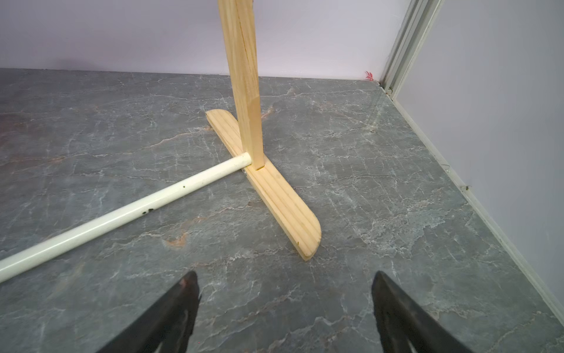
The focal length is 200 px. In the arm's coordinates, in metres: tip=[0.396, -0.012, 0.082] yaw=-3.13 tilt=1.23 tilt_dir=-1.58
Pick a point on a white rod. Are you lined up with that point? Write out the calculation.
White rod: at (59, 245)
Going straight down, the gripper lands at: (280, 315)
Error right in the image ≈ -0.176 m
Error up in the image ≈ 0.039 m
Image right, in the arm's axes = (cos(yaw), sin(yaw)) = (cos(-3.13), sin(-3.13)) = (-1.000, -0.012)
Image up, in the arm's axes = (-sin(yaw), cos(yaw)) = (0.012, -1.000)
Move = error right · image right + error up · image up = -0.176 · (-1.000, -0.012) + 0.039 · (0.012, -1.000) = (0.176, -0.037) m
Goal = tip + move = (0.396, -0.012) + (0.176, -0.037) = (0.572, -0.049) m
Length of the move = √(0.176² + (-0.037)²) = 0.180 m
Lined up (within 0.02 m)? 0.180 ≥ 0.02, so no
